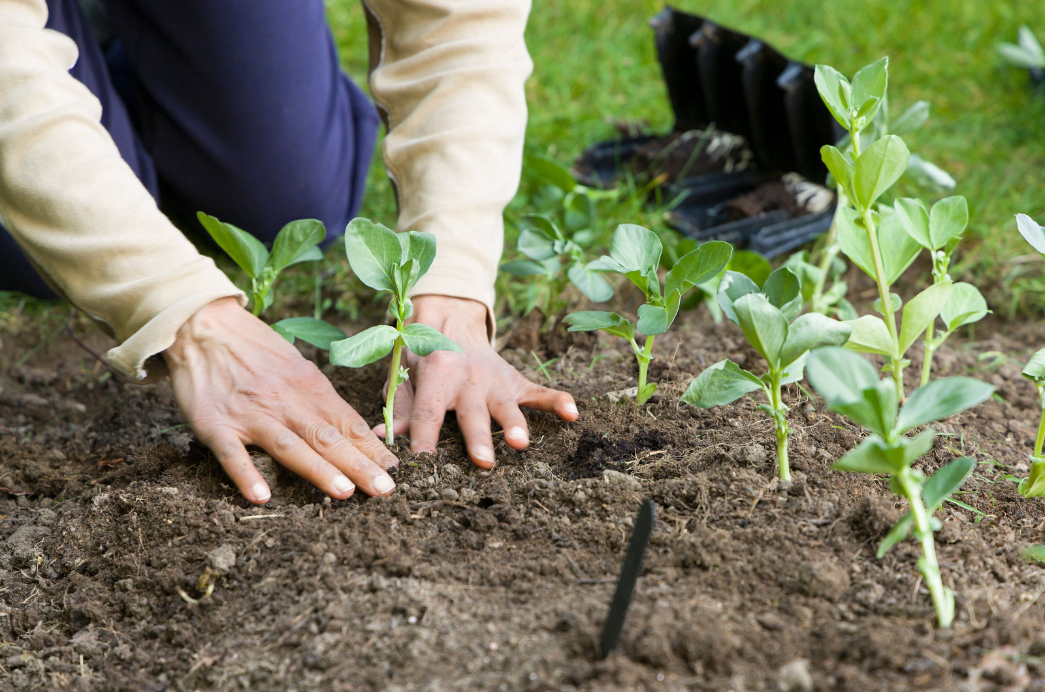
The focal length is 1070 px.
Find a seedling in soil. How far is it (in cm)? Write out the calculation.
Pixel: (875, 225)
Edges: (837, 71), (903, 394)
Size in the image = √((903 − 837)² + (394 − 71)²) = 330 px
Actual size ≈ 22.2 cm
Depth = focal length × actual size ÷ size in the image = 1070 × 22.2 ÷ 330 = 72.0 cm
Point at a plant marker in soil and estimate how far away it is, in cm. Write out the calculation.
Pixel: (628, 579)
Edges: (601, 659), (651, 500)
Size in the image = √((651 − 601)² + (659 − 500)²) = 167 px
Actual size ≈ 8.9 cm
Depth = focal length × actual size ÷ size in the image = 1070 × 8.9 ÷ 167 = 57.0 cm
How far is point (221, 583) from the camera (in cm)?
67.2
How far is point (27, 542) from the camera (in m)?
0.744
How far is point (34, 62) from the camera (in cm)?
80.6
